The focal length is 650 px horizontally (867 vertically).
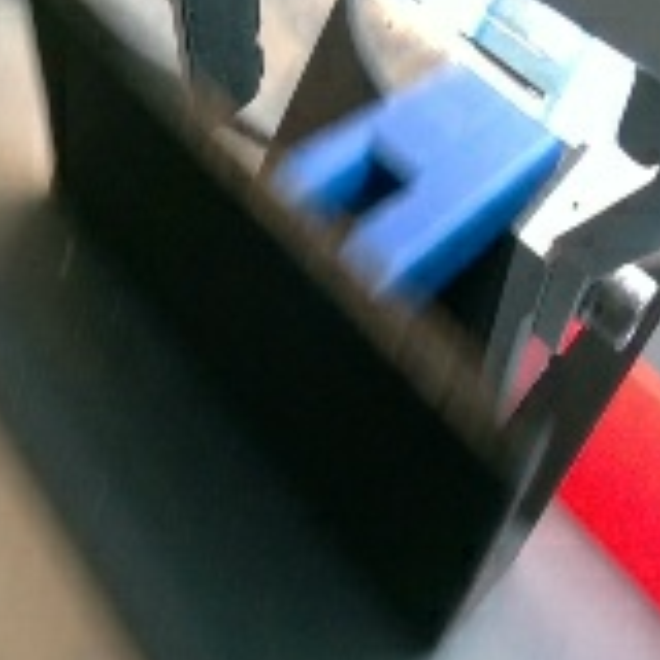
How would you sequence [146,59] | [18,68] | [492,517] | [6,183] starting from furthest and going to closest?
[18,68] → [6,183] → [146,59] → [492,517]

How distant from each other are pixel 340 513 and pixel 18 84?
153mm

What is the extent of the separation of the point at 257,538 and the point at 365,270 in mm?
37

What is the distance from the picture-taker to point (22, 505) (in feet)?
0.250

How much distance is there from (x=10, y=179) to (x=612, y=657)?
0.172 m

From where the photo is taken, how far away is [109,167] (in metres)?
0.129

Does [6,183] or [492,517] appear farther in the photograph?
[6,183]

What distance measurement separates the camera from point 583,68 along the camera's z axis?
100.79 inches

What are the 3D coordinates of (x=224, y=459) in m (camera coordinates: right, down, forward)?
(-0.019, 0.017, 0.114)

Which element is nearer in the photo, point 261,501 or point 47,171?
point 261,501

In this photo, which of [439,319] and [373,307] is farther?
[439,319]

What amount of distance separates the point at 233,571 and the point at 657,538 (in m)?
0.201

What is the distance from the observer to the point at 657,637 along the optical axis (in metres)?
0.208

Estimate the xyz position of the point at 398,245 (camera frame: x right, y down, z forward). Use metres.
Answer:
(0.014, -0.013, 0.135)

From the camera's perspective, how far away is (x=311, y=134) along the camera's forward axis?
20.7cm

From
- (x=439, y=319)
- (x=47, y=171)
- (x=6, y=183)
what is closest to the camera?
(x=6, y=183)

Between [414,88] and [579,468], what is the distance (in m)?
0.142

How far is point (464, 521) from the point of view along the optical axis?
3.52 inches

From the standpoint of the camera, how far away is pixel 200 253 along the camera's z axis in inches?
4.54

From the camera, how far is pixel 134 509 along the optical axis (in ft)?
0.290

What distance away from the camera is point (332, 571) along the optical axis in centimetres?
11.0

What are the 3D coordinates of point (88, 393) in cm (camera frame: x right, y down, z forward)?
(-3.9, 0.8, 10.2)

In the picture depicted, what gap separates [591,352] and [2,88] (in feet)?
0.563
